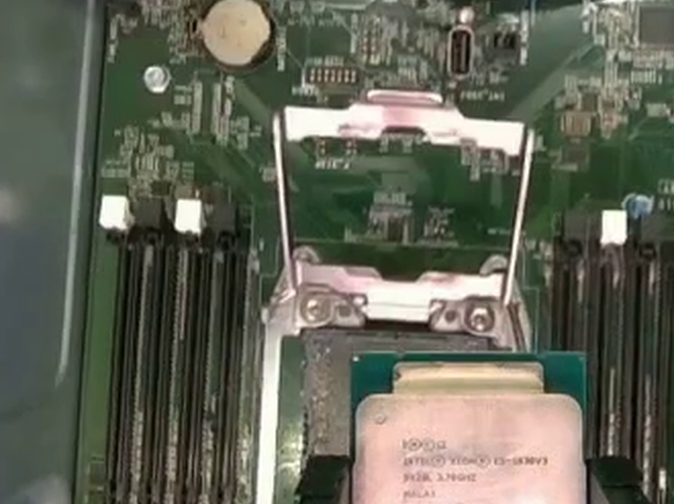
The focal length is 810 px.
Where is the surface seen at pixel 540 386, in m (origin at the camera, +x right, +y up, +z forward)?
(0.040, -0.026, 0.157)

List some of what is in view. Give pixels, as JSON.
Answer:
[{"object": "cpu cover", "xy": [405, 117]}]

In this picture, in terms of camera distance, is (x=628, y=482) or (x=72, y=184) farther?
(x=72, y=184)

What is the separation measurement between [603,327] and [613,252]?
0.073 feet

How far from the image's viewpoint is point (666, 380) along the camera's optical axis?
0.724ft

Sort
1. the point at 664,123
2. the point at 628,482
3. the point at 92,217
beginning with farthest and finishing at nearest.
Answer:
the point at 92,217 > the point at 664,123 > the point at 628,482

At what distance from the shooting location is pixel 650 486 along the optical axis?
225 millimetres

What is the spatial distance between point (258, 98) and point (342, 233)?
1.83 inches

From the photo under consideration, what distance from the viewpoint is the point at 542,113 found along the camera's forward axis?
22.8cm

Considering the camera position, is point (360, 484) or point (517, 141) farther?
point (517, 141)

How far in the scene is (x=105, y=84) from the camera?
24.3 centimetres

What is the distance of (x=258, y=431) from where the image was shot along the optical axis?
0.240m

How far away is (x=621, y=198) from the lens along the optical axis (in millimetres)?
225

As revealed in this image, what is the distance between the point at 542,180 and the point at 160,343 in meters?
0.119

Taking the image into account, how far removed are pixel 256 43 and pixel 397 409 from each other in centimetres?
12.2

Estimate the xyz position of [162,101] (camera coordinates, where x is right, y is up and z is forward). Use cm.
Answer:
(-5.1, 4.5, 24.1)

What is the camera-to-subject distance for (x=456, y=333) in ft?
0.746

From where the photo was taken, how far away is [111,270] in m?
0.242
